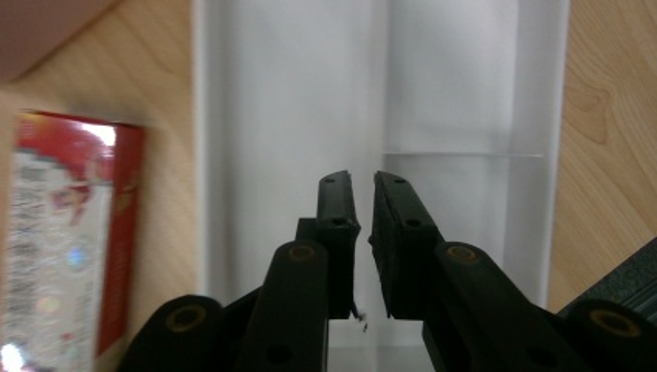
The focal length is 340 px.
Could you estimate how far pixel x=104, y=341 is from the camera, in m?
Depth: 0.153m.
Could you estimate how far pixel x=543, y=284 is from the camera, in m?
Depth: 0.176m.
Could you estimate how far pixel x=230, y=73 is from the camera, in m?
Depth: 0.164m.
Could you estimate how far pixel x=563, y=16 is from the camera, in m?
Depth: 0.162m.
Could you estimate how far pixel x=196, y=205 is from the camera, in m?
Depth: 0.169m.
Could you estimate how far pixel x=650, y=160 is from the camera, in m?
Depth: 0.185m.
